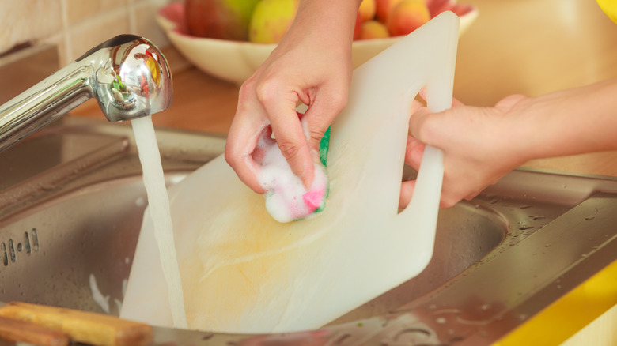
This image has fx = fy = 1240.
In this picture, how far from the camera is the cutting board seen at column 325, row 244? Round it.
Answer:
104 centimetres
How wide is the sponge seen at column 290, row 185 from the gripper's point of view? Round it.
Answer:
6 centimetres
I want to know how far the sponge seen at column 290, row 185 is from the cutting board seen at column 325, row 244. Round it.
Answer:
6 centimetres
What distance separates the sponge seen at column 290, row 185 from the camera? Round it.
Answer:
106 centimetres
